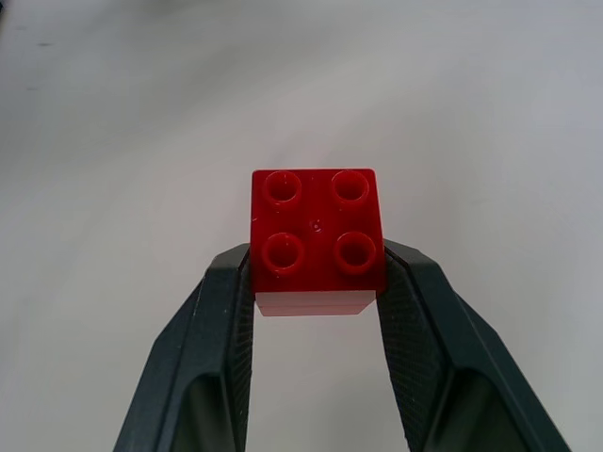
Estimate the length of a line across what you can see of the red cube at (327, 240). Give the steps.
Actual size ≈ 3.1 cm
Edge pixels: (250, 242), (382, 240)
Size in the image = sqrt((382 - 250)^2 + (242 - 240)^2) = 132 px
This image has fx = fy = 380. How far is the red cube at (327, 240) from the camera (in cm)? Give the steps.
Depth = focal length * actual size / size in the image = 380 * 3.1 / 132 = 8.9 cm
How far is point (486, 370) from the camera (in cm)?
5.8
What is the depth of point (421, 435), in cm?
6.6
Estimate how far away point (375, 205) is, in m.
0.091
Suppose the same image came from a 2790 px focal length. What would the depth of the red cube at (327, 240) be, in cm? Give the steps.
Depth = focal length * actual size / size in the image = 2790 * 3.1 / 132 = 65.5 cm
